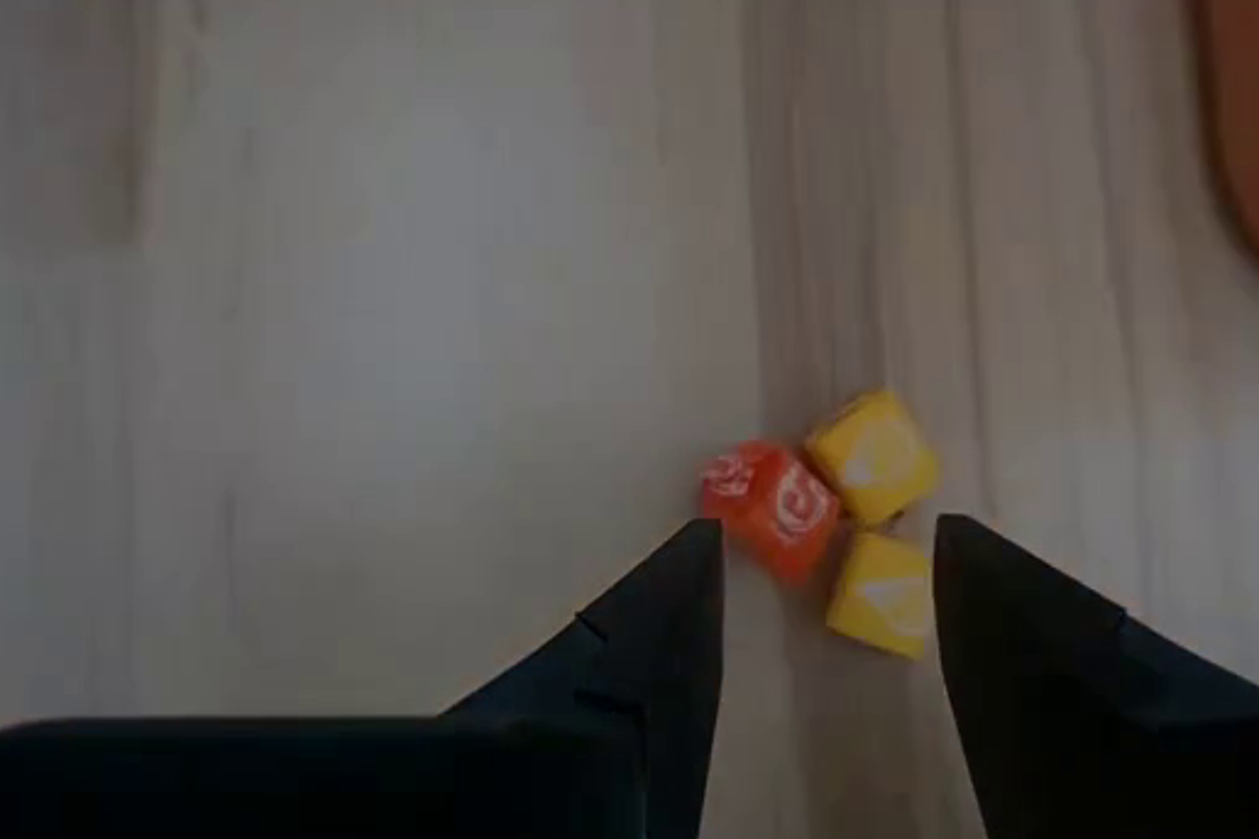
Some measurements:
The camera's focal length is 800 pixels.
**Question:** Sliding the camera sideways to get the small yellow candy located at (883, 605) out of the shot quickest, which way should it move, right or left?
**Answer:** left

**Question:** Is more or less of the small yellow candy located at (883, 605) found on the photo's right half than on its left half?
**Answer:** more

